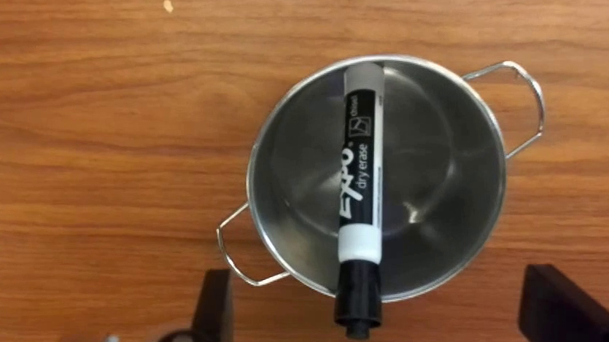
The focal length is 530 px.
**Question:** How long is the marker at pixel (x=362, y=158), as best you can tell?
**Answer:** 4.1 in

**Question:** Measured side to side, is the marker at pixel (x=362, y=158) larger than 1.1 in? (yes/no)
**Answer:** no

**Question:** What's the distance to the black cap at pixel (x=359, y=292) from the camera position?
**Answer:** 7.5 in

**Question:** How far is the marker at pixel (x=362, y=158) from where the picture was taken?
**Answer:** 8.2 in

